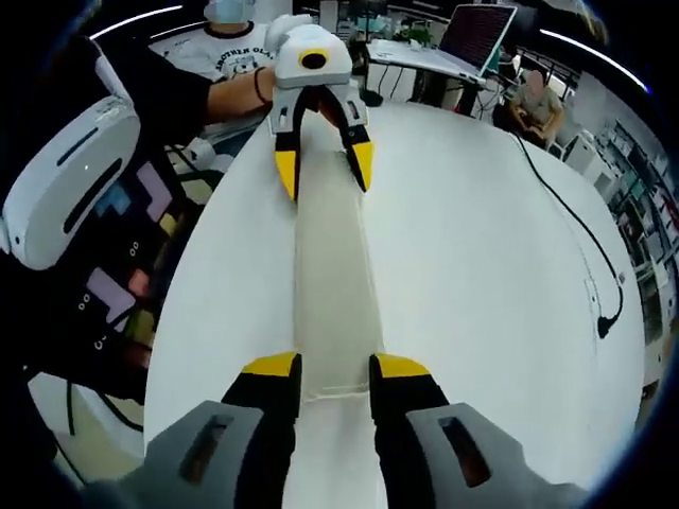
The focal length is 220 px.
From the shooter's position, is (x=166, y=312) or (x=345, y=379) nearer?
(x=345, y=379)

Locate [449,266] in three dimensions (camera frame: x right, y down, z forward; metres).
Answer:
(0.107, 0.012, 0.195)

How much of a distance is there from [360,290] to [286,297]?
0.063 metres

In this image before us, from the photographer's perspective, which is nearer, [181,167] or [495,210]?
[495,210]

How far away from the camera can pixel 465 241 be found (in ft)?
0.691

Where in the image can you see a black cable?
(586, 229)

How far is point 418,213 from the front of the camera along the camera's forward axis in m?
0.228

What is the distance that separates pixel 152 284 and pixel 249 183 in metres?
0.170

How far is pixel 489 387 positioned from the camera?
0.134 meters

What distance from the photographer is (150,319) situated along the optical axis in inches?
7.04

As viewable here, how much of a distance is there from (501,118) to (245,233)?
2131 mm

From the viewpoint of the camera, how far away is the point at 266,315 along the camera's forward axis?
6.65 inches

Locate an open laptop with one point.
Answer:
[480, 35]

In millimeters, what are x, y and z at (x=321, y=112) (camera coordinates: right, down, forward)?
(-17, -170, 231)

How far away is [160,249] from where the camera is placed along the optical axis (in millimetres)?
199

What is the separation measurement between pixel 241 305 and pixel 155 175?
0.187 m

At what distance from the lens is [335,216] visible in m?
0.183

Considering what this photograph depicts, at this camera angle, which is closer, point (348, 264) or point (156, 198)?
point (348, 264)

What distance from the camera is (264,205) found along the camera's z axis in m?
0.229
